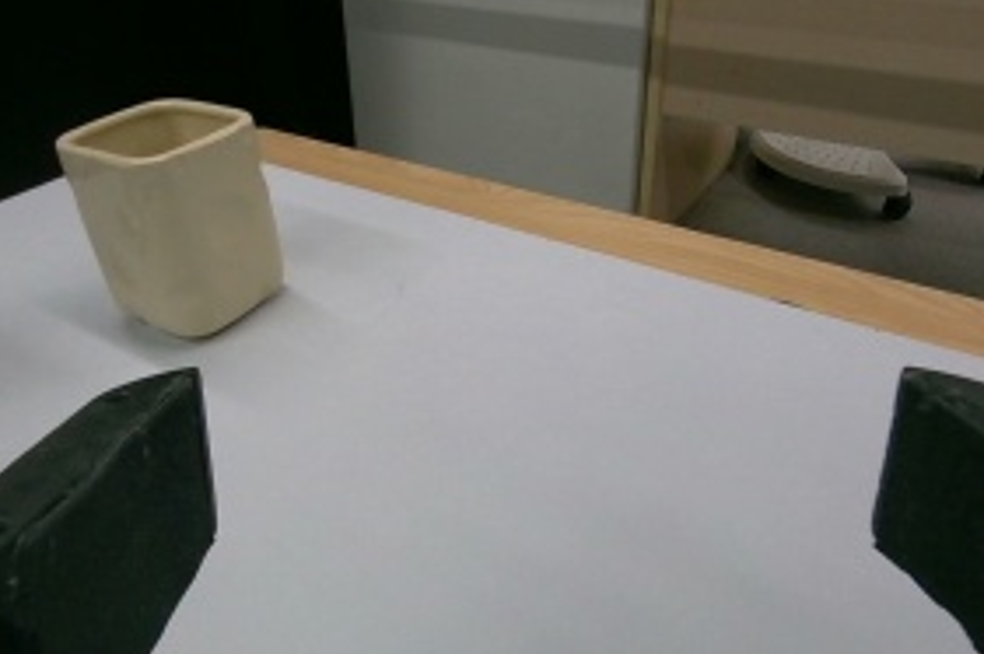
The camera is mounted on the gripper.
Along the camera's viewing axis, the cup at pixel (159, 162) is 35.5 cm out.
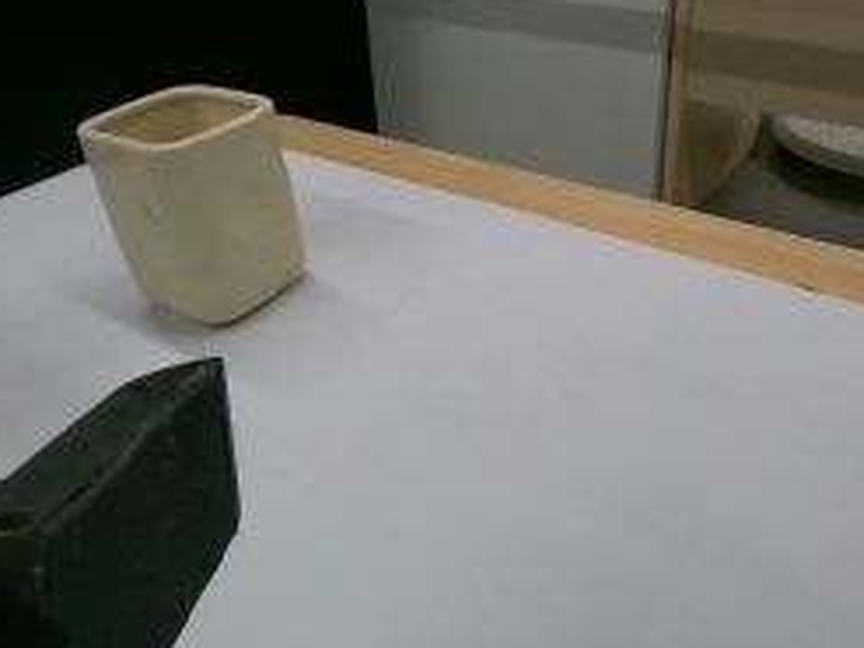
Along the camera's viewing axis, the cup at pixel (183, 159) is 35.9 cm out.
